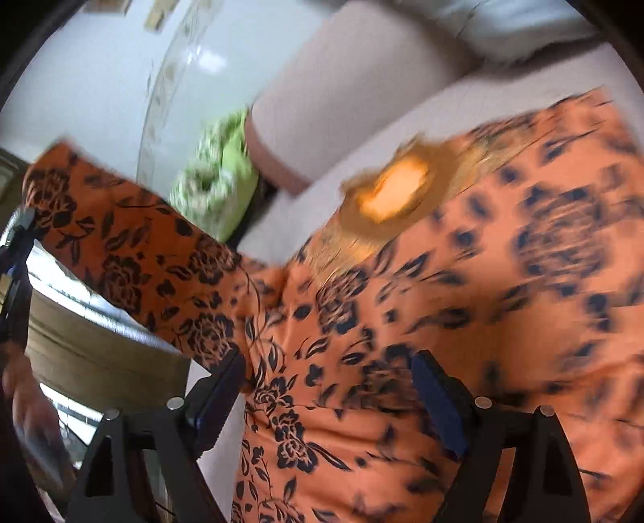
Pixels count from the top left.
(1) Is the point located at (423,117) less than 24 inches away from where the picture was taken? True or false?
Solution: true
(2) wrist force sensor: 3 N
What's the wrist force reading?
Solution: 3 N
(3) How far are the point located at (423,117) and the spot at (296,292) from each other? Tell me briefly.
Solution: Around 11.7 inches, point to point.
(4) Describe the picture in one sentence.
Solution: An orange garment with dark floral print and gold trim at the neck is spread over a pale padded surface, with black gripper parts in the foreground and a green patterned cloth item behind.
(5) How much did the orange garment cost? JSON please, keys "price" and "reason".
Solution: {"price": null, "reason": "can't tell from the photo, no price is visible"}
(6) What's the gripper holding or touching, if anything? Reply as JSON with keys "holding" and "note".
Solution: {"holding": null, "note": "no clear grasp visible; the jaws are in front of the orange floral fabric, and contact can't be confirmed"}
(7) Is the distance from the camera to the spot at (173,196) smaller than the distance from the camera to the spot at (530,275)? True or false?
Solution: false
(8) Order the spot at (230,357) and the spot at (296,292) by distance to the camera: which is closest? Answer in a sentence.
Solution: The spot at (230,357) is in front.
